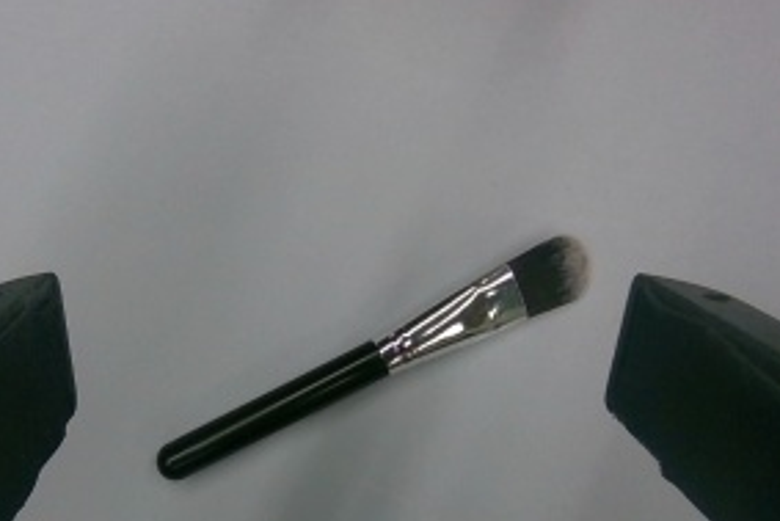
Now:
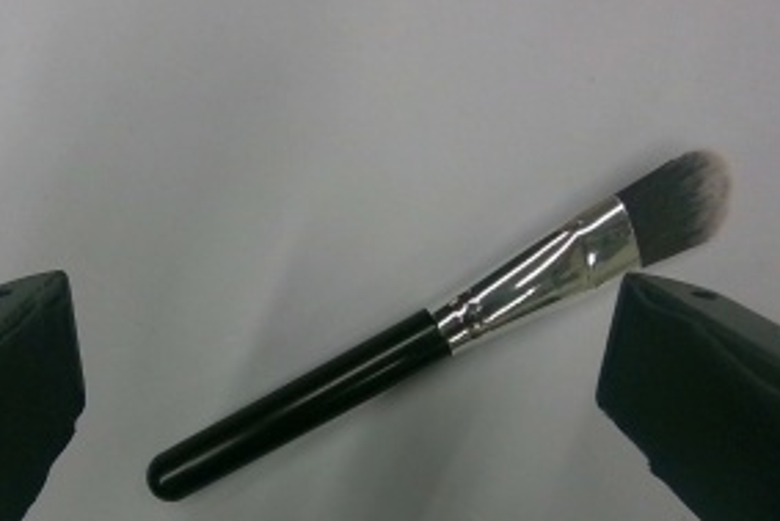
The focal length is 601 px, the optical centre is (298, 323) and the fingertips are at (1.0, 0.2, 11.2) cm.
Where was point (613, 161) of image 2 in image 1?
[502, 241]
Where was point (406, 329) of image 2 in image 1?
[357, 353]
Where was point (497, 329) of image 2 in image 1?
[423, 357]
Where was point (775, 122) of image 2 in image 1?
[618, 219]
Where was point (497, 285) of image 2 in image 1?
[423, 324]
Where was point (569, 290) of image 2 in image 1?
[476, 331]
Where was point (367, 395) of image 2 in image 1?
[326, 402]
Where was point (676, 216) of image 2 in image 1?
[549, 280]
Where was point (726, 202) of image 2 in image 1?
[584, 273]
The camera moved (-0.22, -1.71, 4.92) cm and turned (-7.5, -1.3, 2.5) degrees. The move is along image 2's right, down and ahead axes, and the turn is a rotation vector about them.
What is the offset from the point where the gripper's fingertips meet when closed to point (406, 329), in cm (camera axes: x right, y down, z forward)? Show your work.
In image 1: (357, 353)
Lens distortion: small
Without the rotation = (357, 353) rotated by (7.5, 1.3, -2.5) degrees = (371, 271)
Parallax in y = 271 - 329 = -58 px
Pixels from centre = 271 - 323 = -52 px
Depth = (focal length * move down - pixels from centre * move ahead) / parallax = (601 * (-1.71) - (-52) * 4.92) / (-58) = (-1027.71 - (-255.84)) / (-58) = -771.87 / (-58) = 13.3 cm
Right of the camera = (x - centre x) * depth / focal length = (406 - 298) * 13.3 / 601 = 2.4 cm
Down from the camera = (y - centre y) * depth / focal length = (329 - 323) * 13.3 / 601 = 0.1 cm
Offset = (right, down, depth) - fingertips = (2.4, 0.1, 13.3) - (1.0, 0.2, 11.2) = (1.4, -0.1, 2.1) cm
Between the fingers? no
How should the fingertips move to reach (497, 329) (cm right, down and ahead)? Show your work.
In image 1: (423, 357)
Lens distortion: small
Without the rotation = (423, 357) rotated by (7.5, 1.3, -2.5) degrees = (437, 272)
Parallax in x = 437 - 497 = -60 px
Pixels from centre = 437 - 298 = 139 px
Depth = (focal length * move right - pixels from centre * move ahead) / parallax = (601 * (-0.22) - 139 * 4.92) / (-60) = (-132.22 - 683.88) / (-60) = -816.1 / (-60) = 13.6 cm
Right of the camera = (x - centre x) * depth / focal length = (497 - 298) * 13.6 / 601 = 4.5 cm
Down from the camera = (y - centre y) * depth / focal length = (329 - 323) * 13.6 / 601 = 0.1 cm
Offset = (right, down, depth) - fingertips = (4.5, 0.1, 13.6) - (1.0, 0.2, 11.2) = (3.5, -0.1, 2.4) cm
Between the fingers? no
